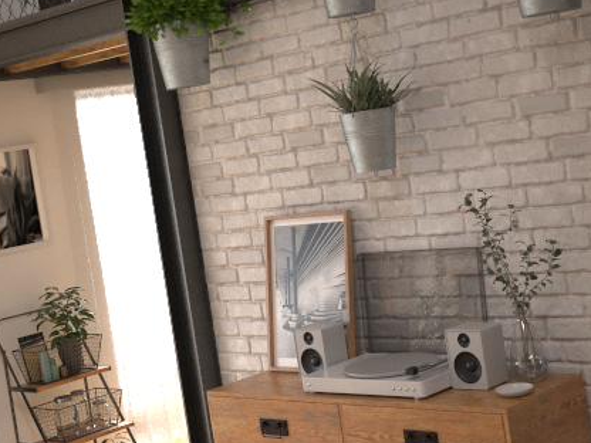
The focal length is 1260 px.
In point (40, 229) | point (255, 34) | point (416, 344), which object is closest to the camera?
point (416, 344)

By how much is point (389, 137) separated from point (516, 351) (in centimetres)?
80

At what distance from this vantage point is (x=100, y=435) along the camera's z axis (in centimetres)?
657

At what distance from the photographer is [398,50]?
14.1 ft

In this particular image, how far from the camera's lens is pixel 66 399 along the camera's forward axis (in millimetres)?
6510

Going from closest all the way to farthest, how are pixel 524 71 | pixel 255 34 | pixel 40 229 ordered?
pixel 524 71, pixel 255 34, pixel 40 229

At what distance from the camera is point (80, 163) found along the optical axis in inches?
282

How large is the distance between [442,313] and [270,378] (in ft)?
2.32

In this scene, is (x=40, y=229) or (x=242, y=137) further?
(x=40, y=229)

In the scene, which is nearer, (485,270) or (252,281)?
(485,270)

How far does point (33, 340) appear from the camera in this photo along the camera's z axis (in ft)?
22.0

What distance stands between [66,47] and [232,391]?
1.81 metres

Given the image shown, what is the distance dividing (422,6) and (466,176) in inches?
23.0

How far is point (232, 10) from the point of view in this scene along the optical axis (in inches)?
189

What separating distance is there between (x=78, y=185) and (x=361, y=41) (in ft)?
10.3

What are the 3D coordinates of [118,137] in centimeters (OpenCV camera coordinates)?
(-105, -50, 738)

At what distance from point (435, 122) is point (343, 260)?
0.62 meters

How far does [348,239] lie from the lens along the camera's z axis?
14.8 feet

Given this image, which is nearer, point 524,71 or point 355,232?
point 524,71

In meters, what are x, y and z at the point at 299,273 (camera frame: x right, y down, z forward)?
(0.01, 0.19, 4.68)

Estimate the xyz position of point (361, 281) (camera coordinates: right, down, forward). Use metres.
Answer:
(0.23, 0.21, 4.53)

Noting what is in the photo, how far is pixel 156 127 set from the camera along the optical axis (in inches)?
202

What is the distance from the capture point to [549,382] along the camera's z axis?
3942mm
